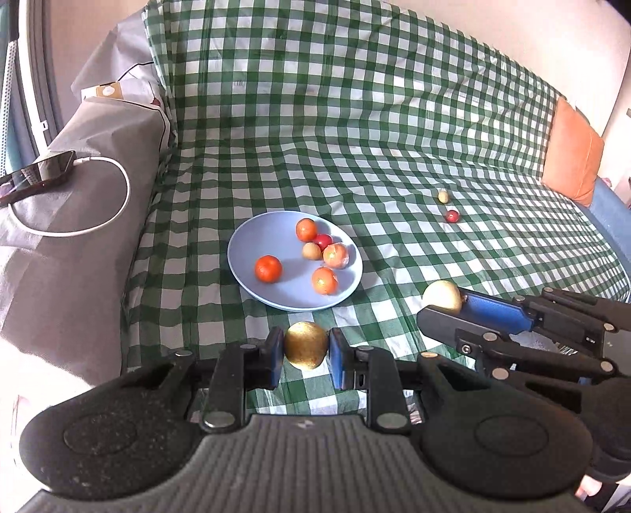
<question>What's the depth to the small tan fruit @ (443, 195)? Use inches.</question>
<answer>24 in</answer>
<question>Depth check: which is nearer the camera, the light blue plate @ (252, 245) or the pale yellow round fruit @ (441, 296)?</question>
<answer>the pale yellow round fruit</answer>
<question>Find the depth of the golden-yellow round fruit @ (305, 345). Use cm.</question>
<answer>13 cm</answer>
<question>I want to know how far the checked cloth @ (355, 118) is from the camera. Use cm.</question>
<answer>68 cm</answer>
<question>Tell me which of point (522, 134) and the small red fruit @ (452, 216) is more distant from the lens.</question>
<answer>point (522, 134)</answer>
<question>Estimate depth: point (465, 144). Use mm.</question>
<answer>770 mm</answer>
